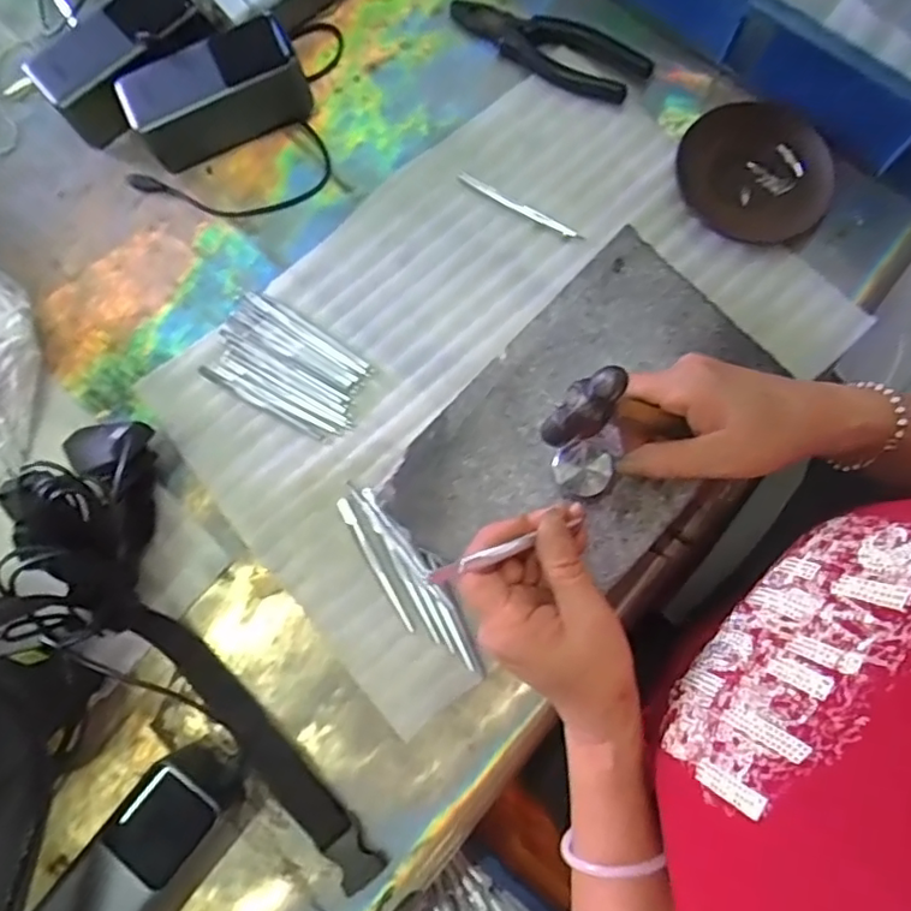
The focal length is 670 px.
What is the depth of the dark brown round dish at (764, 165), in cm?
49.8
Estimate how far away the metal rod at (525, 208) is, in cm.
51.1
